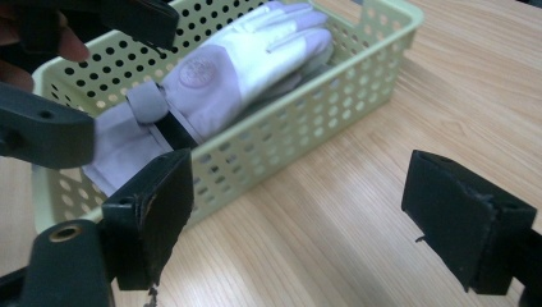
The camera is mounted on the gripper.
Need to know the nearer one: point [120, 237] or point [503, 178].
Point [120, 237] is nearer the lens.
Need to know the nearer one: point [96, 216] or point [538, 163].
Point [96, 216] is nearer the lens.
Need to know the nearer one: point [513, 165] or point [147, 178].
Point [147, 178] is nearer the lens.
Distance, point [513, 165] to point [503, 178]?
Somewhere around 15 millimetres.
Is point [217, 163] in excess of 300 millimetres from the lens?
no
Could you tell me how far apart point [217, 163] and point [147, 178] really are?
Straight line: 116 millimetres.
